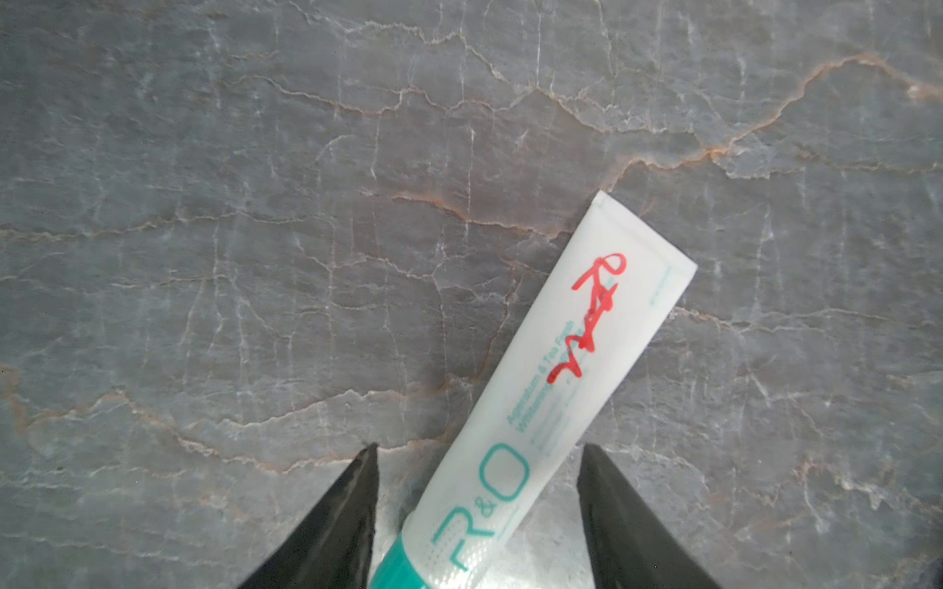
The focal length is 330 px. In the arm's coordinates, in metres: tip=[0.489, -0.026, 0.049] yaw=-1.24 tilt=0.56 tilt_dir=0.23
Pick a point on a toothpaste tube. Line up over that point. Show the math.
Toothpaste tube: at (551, 368)
Spot straight below the gripper: (472, 459)
Offset right in the picture ≈ 0.028 m
Offset up in the picture ≈ 0.025 m
Picture right, in the arm's axes = (cos(yaw), sin(yaw)) = (cos(-1.24), sin(-1.24)) = (0.325, -0.946)
Picture up, in the arm's axes = (-sin(yaw), cos(yaw)) = (0.946, 0.325)
Move = offset right × picture right + offset up × picture up = 0.028 × (0.325, -0.946) + 0.025 × (0.946, 0.325) = (0.033, -0.018) m
Goal = tip + move = (0.489, -0.026) + (0.033, -0.018) = (0.522, -0.044) m
Distance to move = √(0.033² + (-0.018)²) = 0.038 m
Lined up before moving (within 0.02 m)? 0.038 ≥ 0.02, so no
